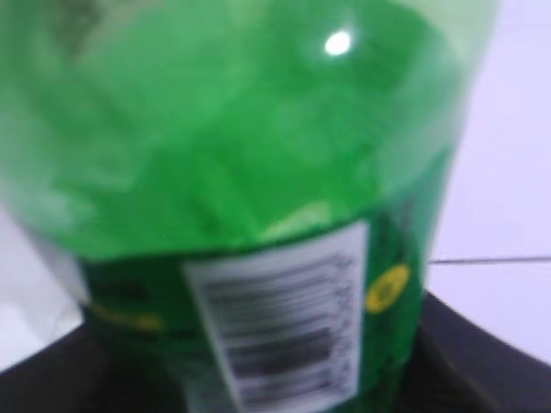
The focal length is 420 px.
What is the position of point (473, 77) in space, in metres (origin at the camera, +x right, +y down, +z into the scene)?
(0.142, -0.083, 0.308)

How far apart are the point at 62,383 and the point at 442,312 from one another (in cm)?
6.7

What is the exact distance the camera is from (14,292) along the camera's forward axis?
235 mm

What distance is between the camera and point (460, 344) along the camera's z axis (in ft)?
0.236

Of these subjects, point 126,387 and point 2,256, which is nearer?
point 126,387

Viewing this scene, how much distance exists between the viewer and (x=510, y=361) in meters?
0.066

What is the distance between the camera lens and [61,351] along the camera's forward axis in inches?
2.83

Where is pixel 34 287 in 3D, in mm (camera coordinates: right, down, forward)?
(-139, 55, 243)

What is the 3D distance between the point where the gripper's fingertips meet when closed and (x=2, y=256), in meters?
0.192

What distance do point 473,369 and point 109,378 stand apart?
0.055 m

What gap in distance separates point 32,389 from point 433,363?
0.196 feet

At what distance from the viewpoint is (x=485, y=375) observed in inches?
2.45

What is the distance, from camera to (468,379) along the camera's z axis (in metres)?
0.061

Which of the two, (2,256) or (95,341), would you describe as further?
(2,256)

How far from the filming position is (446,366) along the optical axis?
0.214 ft

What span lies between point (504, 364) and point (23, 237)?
25.6 centimetres

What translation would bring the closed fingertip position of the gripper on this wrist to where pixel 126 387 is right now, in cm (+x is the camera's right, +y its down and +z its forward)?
(-2.4, 0.8, -4.9)

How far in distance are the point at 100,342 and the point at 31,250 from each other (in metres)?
0.204

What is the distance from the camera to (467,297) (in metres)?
0.269

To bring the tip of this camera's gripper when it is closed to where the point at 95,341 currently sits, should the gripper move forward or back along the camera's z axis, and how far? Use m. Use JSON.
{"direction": "back", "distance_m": 0.046}

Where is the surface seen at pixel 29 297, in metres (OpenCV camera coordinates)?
(-0.139, 0.060, 0.240)

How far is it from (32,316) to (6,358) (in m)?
0.024

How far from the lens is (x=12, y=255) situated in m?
0.240
